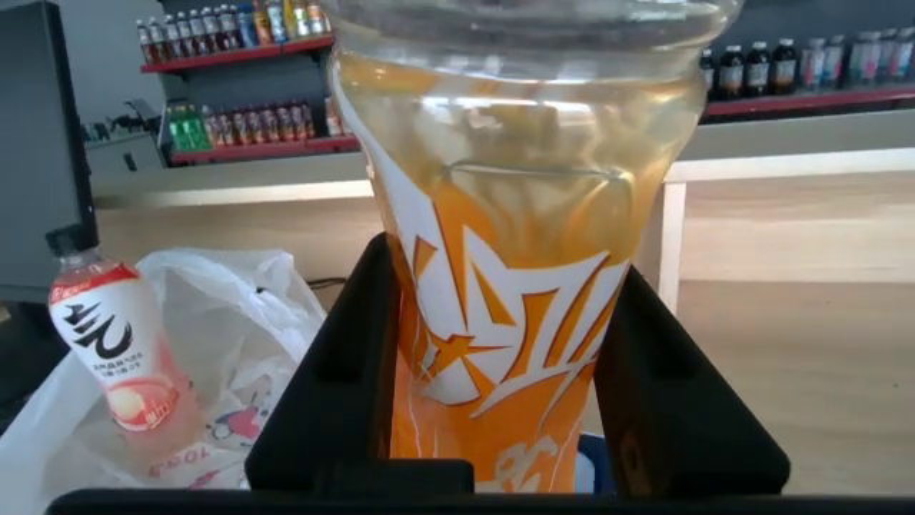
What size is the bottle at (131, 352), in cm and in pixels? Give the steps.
Physical size ≈ 20.6 cm
Opposite edges: (55, 231), (188, 444)
Size in the image = √((188 - 55)² + (444 - 231)²) = 251 px
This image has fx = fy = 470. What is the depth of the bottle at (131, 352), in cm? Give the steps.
Depth = focal length · physical size / size in the image = 470 · 20.6 / 251 = 38.6 cm
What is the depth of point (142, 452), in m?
0.40
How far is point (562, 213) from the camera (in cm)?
7.4
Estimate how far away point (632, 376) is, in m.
0.08
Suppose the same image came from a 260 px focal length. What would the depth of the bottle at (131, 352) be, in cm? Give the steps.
Depth = focal length · physical size / size in the image = 260 · 20.6 / 251 = 21.3 cm
